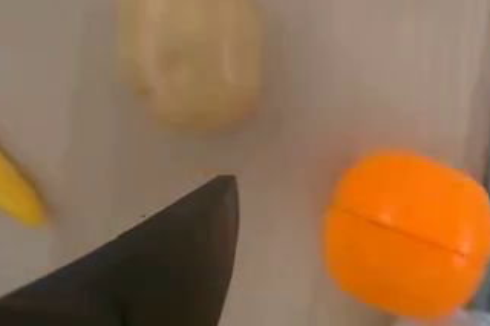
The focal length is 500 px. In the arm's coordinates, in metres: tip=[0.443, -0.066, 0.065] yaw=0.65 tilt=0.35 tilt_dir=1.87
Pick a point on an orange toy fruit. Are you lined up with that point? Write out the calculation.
Orange toy fruit: pixel (411, 215)
Where the gripper would land: (319, 166)
Gap right in the picture ≈ 0.021 m
Gap up in the picture ≈ -0.009 m
Picture right, in the arm's axes = (cos(yaw), sin(yaw)) = (cos(0.65), sin(0.65)) = (0.796, 0.605)
Picture up, in the arm's axes = (-sin(yaw), cos(yaw)) = (-0.605, 0.796)
Move = gap right × picture right + gap up × picture up = 0.021 × (0.796, 0.605) + (-0.009) × (-0.605, 0.796) = (0.022, 0.006) m
Target = tip + move = (0.443, -0.066) + (0.022, 0.006) = (0.465, -0.060) m
Length of the move = √(0.022² + 0.006²) = 0.023 m
Lined up (within 0.02 m)? 0.023 ≥ 0.02, so no
